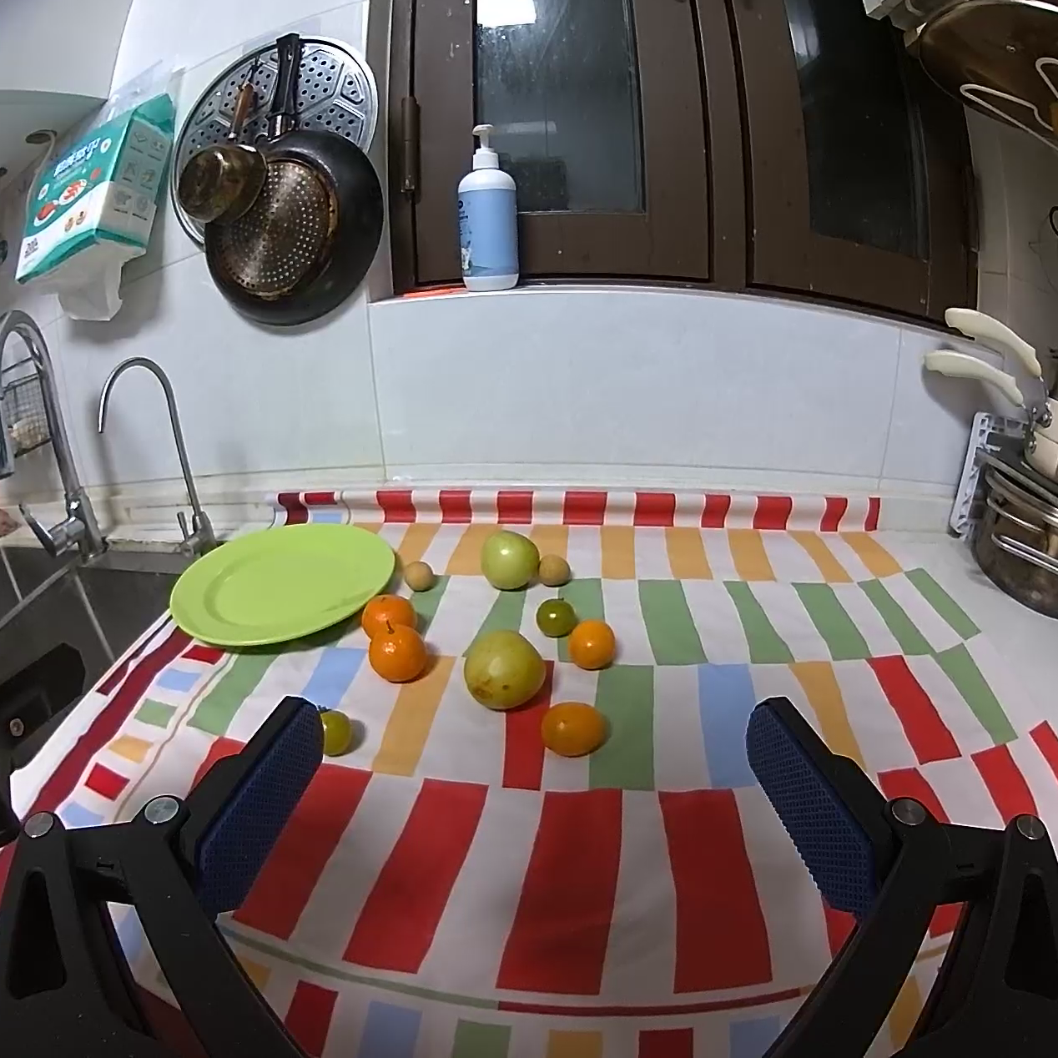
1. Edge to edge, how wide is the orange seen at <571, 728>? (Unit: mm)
37 mm
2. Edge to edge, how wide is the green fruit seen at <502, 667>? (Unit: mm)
48 mm
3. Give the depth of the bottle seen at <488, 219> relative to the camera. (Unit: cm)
43.2 cm
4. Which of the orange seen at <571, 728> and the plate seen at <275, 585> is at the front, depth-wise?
the orange
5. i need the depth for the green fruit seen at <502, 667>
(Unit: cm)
29.3 cm
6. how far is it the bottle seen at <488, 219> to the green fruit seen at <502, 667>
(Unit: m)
0.418 m
